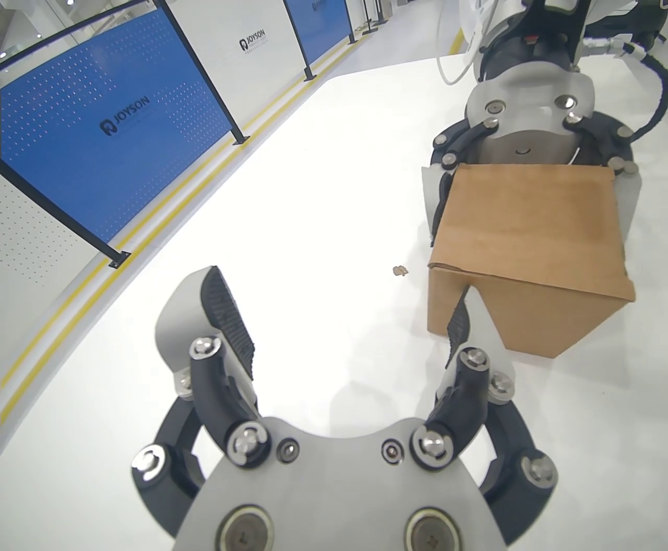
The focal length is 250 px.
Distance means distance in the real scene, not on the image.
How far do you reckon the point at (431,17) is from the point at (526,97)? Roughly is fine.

470 cm.

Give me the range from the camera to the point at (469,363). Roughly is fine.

8 cm.

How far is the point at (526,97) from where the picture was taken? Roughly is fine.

15 cm.

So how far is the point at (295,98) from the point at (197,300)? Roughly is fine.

313 cm.

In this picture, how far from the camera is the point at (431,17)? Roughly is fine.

316 cm.

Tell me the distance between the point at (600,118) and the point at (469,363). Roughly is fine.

17 cm.

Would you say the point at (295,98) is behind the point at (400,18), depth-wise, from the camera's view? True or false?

False.

